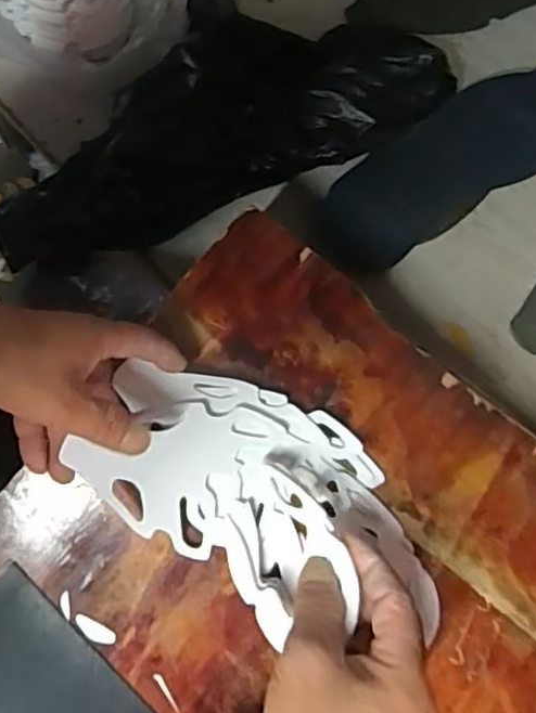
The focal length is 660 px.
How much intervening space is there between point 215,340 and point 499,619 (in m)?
0.266

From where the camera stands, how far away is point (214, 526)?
1.628ft

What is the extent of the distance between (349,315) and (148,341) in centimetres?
17.0

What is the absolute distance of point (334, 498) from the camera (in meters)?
0.515

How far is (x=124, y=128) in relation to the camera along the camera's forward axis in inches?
23.59

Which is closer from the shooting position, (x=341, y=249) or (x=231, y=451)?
(x=231, y=451)

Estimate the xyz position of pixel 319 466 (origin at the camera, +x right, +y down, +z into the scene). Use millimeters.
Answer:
(32, 71, 513)

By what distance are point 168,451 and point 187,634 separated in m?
0.125

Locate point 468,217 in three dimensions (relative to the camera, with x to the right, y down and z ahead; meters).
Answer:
(0.195, -0.145, 0.686)

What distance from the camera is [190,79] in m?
0.585

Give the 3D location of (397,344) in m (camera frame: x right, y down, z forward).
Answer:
(0.094, -0.016, 0.536)

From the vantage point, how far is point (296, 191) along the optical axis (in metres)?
0.653

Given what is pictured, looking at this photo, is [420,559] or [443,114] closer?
[420,559]

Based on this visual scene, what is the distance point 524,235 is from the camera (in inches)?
27.42

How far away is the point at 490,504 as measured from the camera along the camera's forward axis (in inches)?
21.21

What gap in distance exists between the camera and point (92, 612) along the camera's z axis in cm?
49.7

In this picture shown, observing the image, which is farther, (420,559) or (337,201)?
(337,201)

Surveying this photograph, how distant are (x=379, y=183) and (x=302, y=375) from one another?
24.5cm

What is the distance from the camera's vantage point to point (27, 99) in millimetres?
622

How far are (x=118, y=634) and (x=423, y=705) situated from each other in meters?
0.211

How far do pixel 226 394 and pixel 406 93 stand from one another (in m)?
0.342
